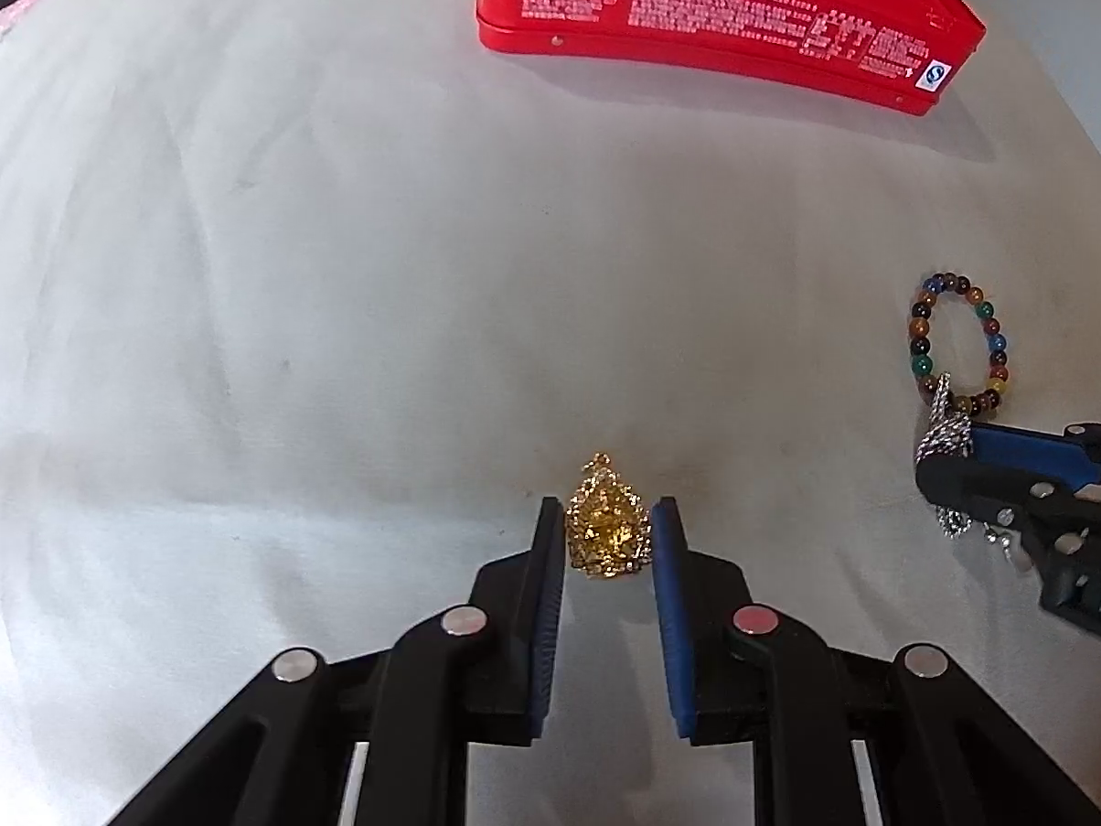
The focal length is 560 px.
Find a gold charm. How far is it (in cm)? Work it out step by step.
Pixel: (609, 541)
Edge pixels: (600, 452), (613, 576)
Apparent size = √((613 - 600)² + (576 - 452)²) = 125 px
Actual size ≈ 2.9 cm
Depth = focal length · actual size / apparent size = 560 · 2.9 / 125 = 13.0 cm
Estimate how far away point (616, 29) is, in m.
0.203
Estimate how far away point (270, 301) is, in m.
0.146
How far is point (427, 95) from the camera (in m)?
0.190
